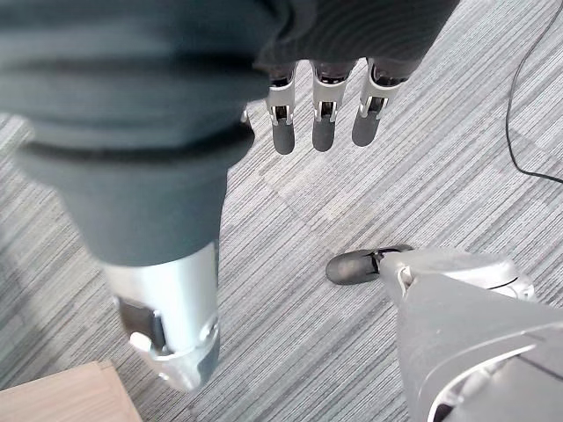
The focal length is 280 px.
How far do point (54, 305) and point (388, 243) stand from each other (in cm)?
82.3

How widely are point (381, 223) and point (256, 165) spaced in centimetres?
30.0

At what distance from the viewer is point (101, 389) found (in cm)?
59.5

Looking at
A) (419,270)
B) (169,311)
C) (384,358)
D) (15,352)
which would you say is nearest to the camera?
(169,311)

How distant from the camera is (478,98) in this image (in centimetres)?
56.9

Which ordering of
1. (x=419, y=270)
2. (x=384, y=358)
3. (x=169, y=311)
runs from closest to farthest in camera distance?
(x=169, y=311) → (x=419, y=270) → (x=384, y=358)

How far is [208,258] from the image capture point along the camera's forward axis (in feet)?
0.21

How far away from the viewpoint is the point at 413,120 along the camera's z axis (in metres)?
0.58

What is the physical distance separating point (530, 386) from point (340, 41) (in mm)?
142

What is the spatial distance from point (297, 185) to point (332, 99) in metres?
0.46

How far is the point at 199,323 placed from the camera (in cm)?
6.9

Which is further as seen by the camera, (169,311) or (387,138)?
(387,138)

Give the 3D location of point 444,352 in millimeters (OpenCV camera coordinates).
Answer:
(94, 68, 149)

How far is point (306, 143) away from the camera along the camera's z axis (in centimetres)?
61.7

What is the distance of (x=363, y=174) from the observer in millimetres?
590

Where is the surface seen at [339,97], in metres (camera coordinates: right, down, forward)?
(0.038, -0.070, 0.150)

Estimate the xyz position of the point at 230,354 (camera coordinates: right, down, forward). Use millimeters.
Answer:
(-86, 284, 614)

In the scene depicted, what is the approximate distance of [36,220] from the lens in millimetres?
741

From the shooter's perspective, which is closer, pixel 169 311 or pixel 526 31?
pixel 169 311

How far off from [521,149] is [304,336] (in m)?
0.58

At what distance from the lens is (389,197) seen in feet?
1.89

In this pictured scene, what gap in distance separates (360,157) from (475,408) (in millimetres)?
537
